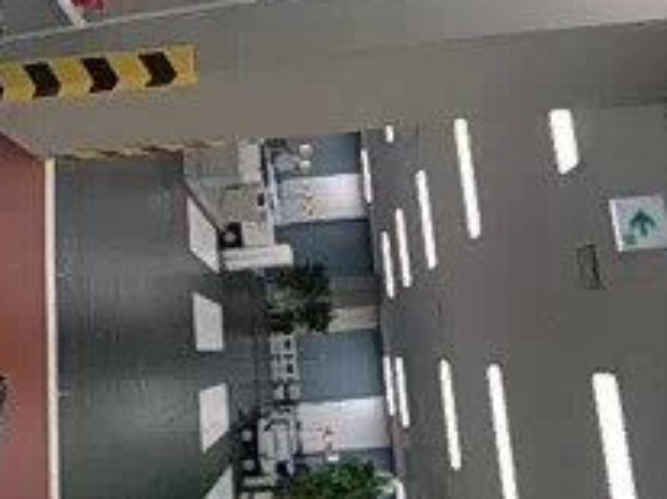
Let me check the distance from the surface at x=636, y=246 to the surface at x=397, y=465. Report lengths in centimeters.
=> 992.4 cm.
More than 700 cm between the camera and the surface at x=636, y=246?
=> No.
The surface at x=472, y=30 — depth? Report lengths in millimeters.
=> 2163 mm.
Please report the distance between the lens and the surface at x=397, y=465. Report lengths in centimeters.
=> 1224.8 cm.
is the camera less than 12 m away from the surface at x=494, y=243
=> Yes.
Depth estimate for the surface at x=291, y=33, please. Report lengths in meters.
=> 2.154 m.
